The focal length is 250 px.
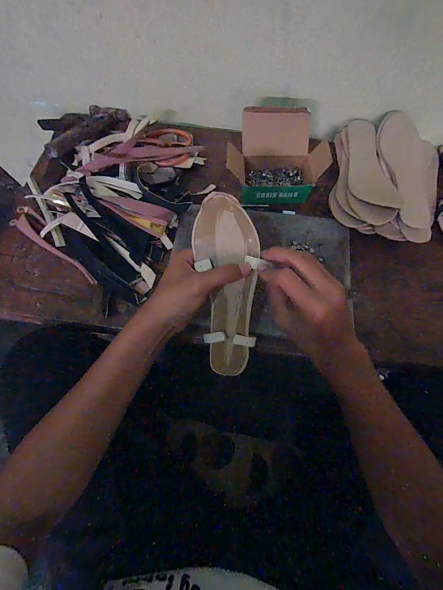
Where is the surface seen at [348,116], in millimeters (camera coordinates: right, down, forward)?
(246, -347, 462)

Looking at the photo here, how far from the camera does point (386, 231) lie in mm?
395

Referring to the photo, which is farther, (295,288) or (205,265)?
(205,265)

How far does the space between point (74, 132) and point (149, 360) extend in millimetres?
439

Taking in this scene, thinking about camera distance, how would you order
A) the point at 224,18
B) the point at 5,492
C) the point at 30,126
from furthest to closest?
the point at 30,126
the point at 224,18
the point at 5,492

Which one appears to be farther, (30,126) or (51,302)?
(30,126)

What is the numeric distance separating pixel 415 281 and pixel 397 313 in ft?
0.219

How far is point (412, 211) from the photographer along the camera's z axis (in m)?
0.387

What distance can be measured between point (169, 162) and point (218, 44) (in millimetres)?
212

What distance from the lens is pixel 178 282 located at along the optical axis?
0.899ft

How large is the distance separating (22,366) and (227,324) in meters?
0.289

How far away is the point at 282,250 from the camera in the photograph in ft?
0.871

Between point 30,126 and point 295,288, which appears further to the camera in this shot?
point 30,126

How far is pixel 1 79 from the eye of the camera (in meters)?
0.538

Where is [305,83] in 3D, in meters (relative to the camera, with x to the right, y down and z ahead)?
(0.151, -0.381, 0.429)

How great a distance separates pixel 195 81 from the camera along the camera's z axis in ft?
1.517

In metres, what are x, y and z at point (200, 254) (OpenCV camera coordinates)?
(-0.025, -0.048, 0.292)

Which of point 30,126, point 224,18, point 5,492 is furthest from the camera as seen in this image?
point 30,126

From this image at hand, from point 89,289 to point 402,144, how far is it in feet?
1.956

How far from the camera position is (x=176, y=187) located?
0.451 meters

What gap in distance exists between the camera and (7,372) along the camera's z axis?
34.0 cm

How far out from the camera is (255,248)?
0.926 feet

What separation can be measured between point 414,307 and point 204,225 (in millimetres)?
364
